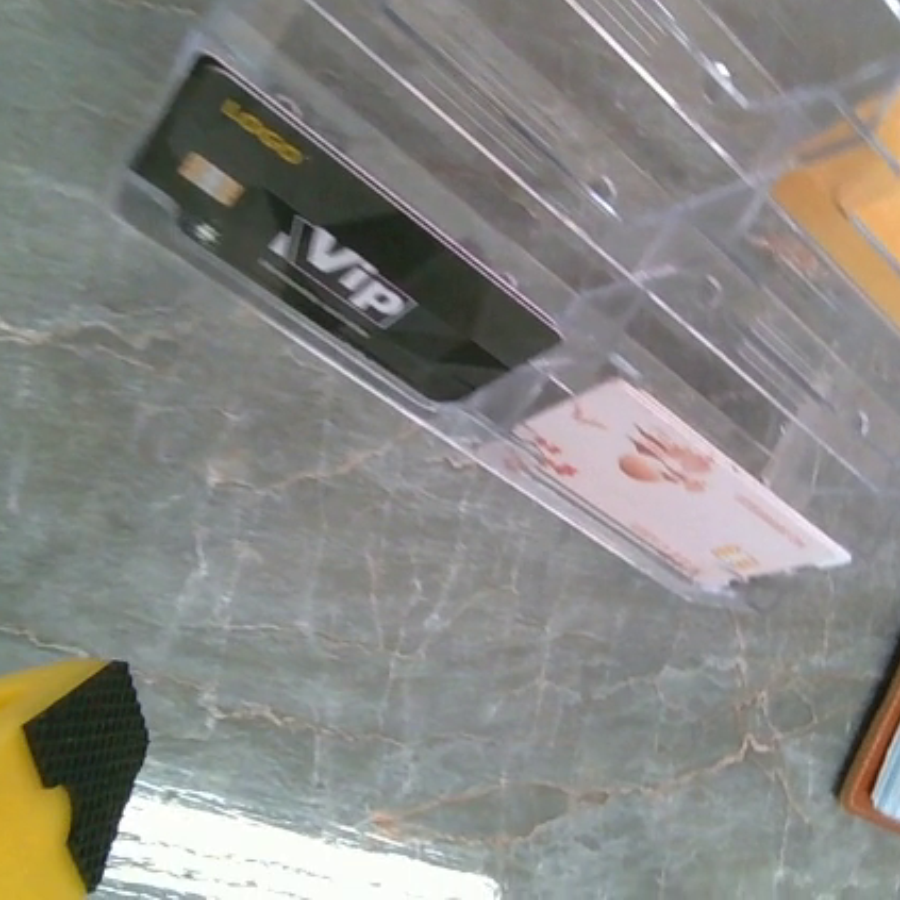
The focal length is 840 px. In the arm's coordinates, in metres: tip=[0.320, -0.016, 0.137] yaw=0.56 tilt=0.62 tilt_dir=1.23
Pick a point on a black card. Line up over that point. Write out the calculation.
Black card: pixel (345, 262)
Spot straight below the gripper: (300, 498)
Error right in the image ≈ 0.005 m
Error up in the image ≈ 0.056 m
Image right, in the arm's axes = (cos(yaw), sin(yaw)) = (cos(0.56), sin(0.56)) = (0.847, 0.531)
Image up, in the arm's axes = (-sin(yaw), cos(yaw)) = (-0.531, 0.847)
Move = error right × image right + error up × image up = 0.005 × (0.847, 0.531) + 0.056 × (-0.531, 0.847) = (-0.026, 0.050) m
Goal = tip + move = (0.320, -0.016) + (-0.026, 0.050) = (0.294, 0.034) m
Length of the move = √((-0.026)² + 0.050²) = 0.056 m
Already lined up (within 0.02 m)? 0.056 ≥ 0.02, so no
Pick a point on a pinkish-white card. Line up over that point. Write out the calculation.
Pinkish-white card: pixel (686, 486)
Spot straight below the gripper: (300, 498)
Error right in the image ≈ 0.087 m
Error up in the image ≈ 0.001 m
Image right, in the arm's axes = (cos(yaw), sin(yaw)) = (cos(0.56), sin(0.56)) = (0.847, 0.531)
Image up, in the arm's axes = (-sin(yaw), cos(yaw)) = (-0.531, 0.847)
Move = error right × image right + error up × image up = 0.087 × (0.847, 0.531) + 0.001 × (-0.531, 0.847) = (0.073, 0.047) m
Goal = tip + move = (0.320, -0.016) + (0.073, 0.047) = (0.393, 0.031) m
Length of the move = √(0.073² + 0.047²) = 0.087 m
Already lined up (within 0.02 m)? 0.087 ≥ 0.02, so no
